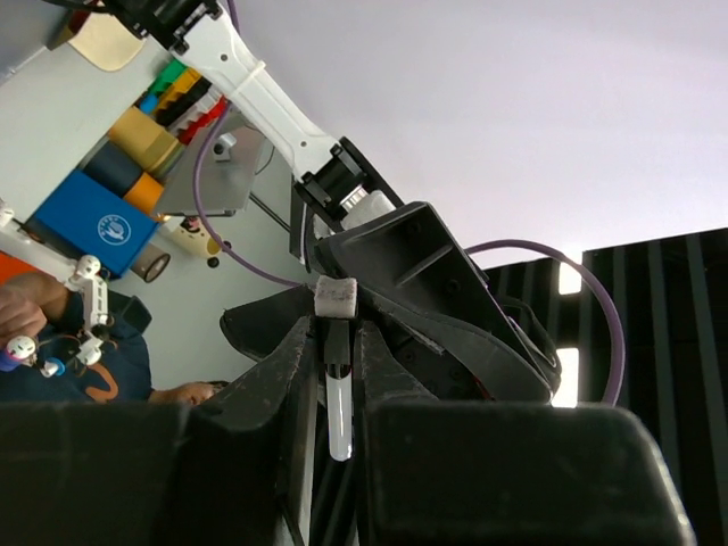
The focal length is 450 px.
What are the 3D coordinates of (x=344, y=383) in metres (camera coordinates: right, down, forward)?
(-0.004, 0.038, 0.161)

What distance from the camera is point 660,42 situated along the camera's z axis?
57.4cm

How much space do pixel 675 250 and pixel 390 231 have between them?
2.482 meters

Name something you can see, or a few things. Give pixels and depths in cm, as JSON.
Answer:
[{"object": "pale translucent pen cap", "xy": [338, 398], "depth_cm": 16.7}]

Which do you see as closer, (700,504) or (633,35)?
(633,35)

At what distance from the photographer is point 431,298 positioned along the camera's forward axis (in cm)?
18.1

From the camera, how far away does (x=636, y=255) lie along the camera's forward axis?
2264 millimetres

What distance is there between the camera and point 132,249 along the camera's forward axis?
2.322 m

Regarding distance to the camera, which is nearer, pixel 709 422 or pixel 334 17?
pixel 334 17

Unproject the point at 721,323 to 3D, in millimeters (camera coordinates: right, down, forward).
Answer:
(1545, 195, 1863)

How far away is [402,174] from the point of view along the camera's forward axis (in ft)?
2.930

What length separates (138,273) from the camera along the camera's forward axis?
2373mm

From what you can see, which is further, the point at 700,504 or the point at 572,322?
the point at 572,322

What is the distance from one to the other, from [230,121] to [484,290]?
2.766 ft

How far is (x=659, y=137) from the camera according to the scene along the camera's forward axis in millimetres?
679

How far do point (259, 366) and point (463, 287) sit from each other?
115 millimetres

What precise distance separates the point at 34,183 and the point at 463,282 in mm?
2436

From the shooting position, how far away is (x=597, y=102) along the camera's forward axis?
0.661 metres
